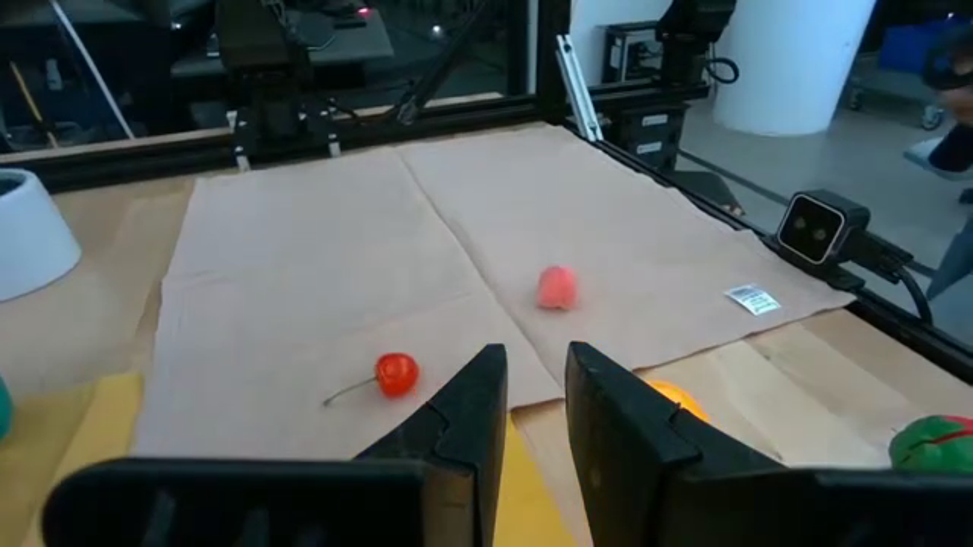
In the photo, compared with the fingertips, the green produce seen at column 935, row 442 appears lower.
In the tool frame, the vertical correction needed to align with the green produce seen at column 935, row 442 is 8.1 centimetres down.
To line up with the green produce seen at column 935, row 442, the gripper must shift right.
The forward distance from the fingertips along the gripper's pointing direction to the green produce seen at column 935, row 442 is 7.5 centimetres.
